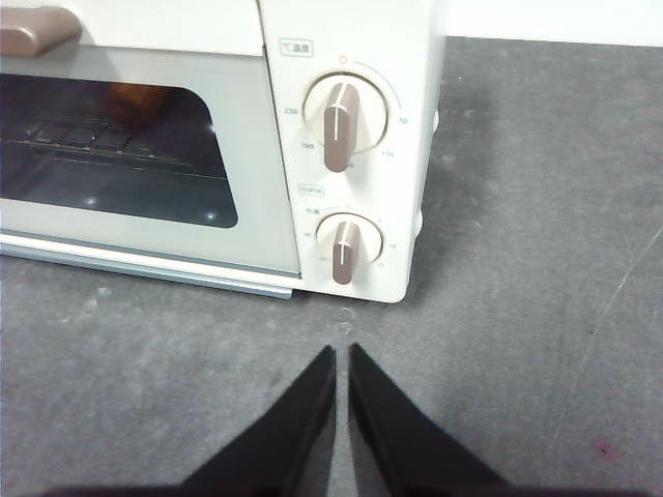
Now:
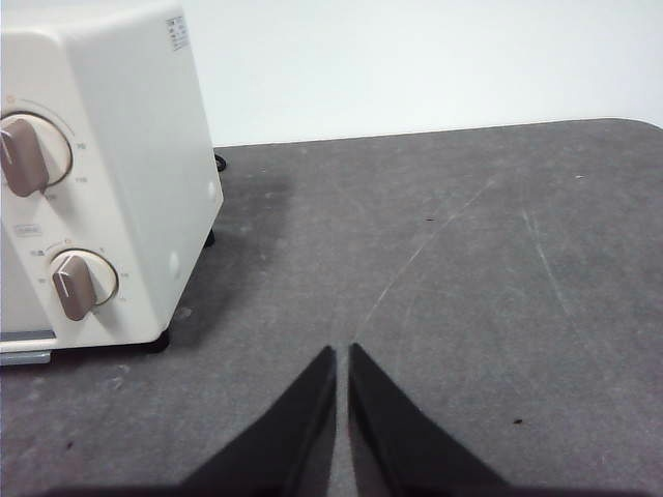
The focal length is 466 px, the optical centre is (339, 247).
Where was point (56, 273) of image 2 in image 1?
[338, 243]
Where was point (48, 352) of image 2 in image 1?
[290, 290]
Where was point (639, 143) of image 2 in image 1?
out of view
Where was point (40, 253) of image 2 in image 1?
[316, 211]
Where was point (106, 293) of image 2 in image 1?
[368, 258]
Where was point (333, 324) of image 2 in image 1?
[566, 310]
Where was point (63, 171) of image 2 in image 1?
[373, 142]
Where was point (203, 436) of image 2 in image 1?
[443, 413]
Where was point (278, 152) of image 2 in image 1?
[471, 51]
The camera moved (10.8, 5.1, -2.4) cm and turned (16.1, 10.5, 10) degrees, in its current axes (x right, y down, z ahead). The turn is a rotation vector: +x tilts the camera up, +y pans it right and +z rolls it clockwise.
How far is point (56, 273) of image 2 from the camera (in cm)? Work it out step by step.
In image 1: (338, 243)
Lens distortion: small
Without the rotation = (338, 243) rotated by (-16.1, -10.5, -10) degrees = (261, 386)
Parallax in x = 261 − 56 = 205 px
Pixels from centre = 261 − 339 = -78 px
Depth = (focal length × move right − pixels from centre × move ahead) / parallax = (466 × 10.8 − (-78) × (-2.4)) / 205 = (5032.8 − 187.2) / 205 = 4845.6 / 205 = 23.6 cm
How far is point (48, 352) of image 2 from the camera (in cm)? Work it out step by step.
In image 1: (290, 290)
Lens distortion: small
Without the rotation = (290, 290) rotated by (-16.1, -10.5, -10) degrees = (215, 451)
Parallax in x = 215 − 48 = 167 px
Pixels from centre = 215 − 339 = -124 px
Depth = (focal length × move right − pixels from centre × move ahead) / parallax = (466 × 10.8 − (-124) × (-2.4)) / 167 = (5032.8 − 297.6) / 167 = 4735.2 / 167 = 28.4 cm
